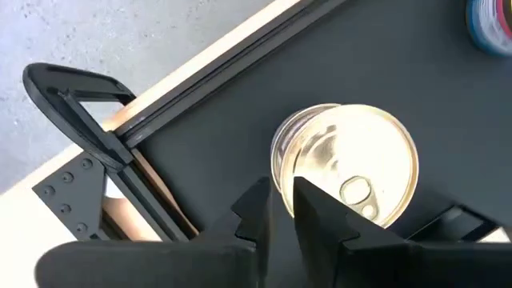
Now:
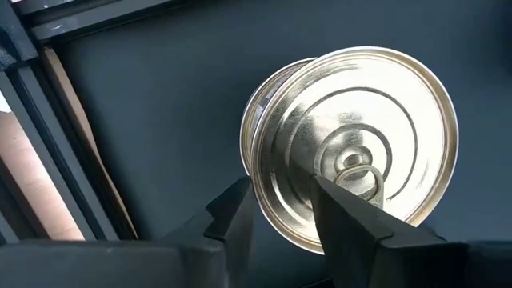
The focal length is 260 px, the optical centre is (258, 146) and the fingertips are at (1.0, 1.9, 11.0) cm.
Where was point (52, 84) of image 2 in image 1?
[141, 171]
